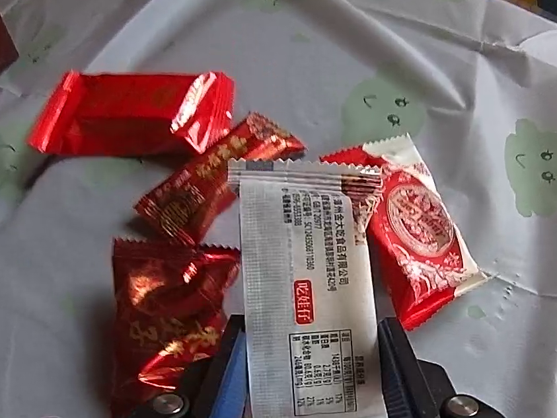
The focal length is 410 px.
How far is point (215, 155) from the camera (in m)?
0.179
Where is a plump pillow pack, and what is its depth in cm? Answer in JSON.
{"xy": [132, 112], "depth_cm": 19.1}
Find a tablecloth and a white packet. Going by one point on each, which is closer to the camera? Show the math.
Tablecloth: pixel (513, 90), depth ≈ 22.8 cm
White packet: pixel (304, 281), depth ≈ 10.9 cm
Compare the depths: 10.9 < 22.8
Closer: white packet
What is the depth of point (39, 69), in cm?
24.2
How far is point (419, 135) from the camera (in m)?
0.210
